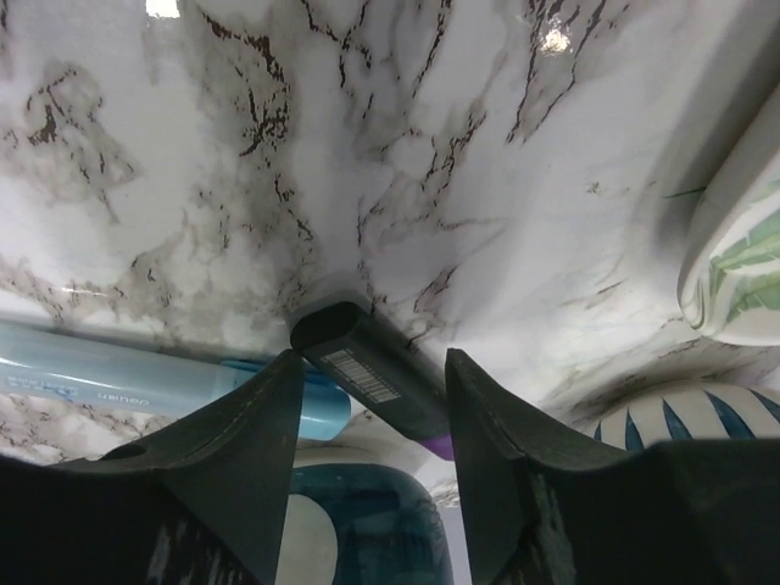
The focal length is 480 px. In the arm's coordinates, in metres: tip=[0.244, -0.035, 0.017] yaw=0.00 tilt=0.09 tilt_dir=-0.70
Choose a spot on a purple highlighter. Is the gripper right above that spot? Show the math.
Purple highlighter: pixel (339, 338)
Spot straight below the gripper: (373, 358)
Error right in the picture ≈ -0.009 m
Error up in the picture ≈ 0.020 m
Picture right, in the arm's axes = (cos(yaw), sin(yaw)) = (cos(0.00), sin(0.00)) = (1.000, 0.000)
Picture up, in the arm's axes = (-sin(yaw), cos(yaw)) = (0.000, 1.000)
Move = error right · picture right + error up · picture up = -0.009 · (1.000, 0.000) + 0.020 · (0.000, 1.000) = (-0.009, 0.020) m
Goal = tip + move = (0.244, -0.035) + (-0.009, 0.020) = (0.235, -0.015) m
Distance to move = √((-0.009)² + 0.020²) = 0.022 m
Lined up (within 0.02 m)? 0.022 ≥ 0.02, so no
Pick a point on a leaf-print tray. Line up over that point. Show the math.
Leaf-print tray: pixel (729, 277)
Spot straight below the gripper: (373, 358)
Error right in the picture ≈ 0.098 m
Error up in the picture ≈ 0.031 m
Picture right, in the arm's axes = (cos(yaw), sin(yaw)) = (cos(0.00), sin(0.00)) = (1.000, 0.000)
Picture up, in the arm's axes = (-sin(yaw), cos(yaw)) = (0.000, 1.000)
Move = error right · picture right + error up · picture up = 0.098 · (1.000, 0.000) + 0.031 · (0.000, 1.000) = (0.098, 0.031) m
Goal = tip + move = (0.244, -0.035) + (0.098, 0.031) = (0.342, -0.004) m
Distance to move = √(0.098² + 0.031²) = 0.103 m
Lined up before the move (within 0.02 m)? 0.103 ≥ 0.02, so no
